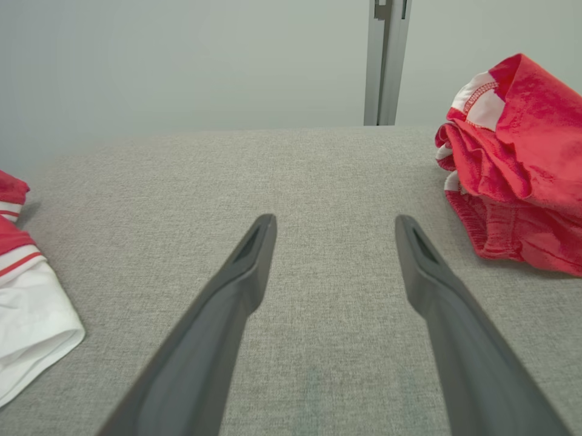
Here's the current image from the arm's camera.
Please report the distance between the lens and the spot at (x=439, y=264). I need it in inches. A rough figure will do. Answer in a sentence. Relative to the camera, the spot at (x=439, y=264) sits at a depth of 3 in.
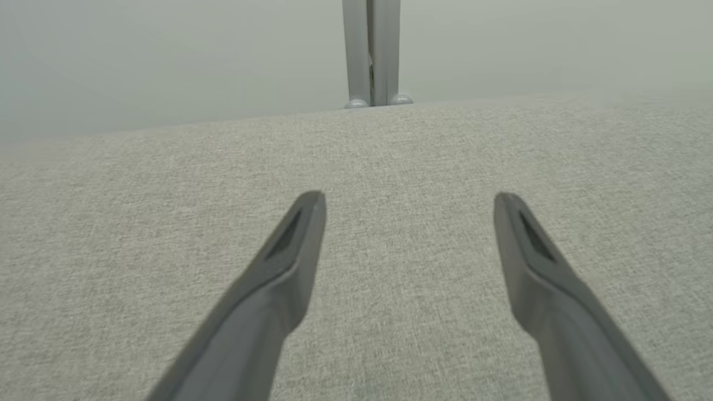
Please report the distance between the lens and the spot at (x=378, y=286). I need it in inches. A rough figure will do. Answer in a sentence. Relative to the camera, the spot at (x=378, y=286) sits at a depth of 7 in.
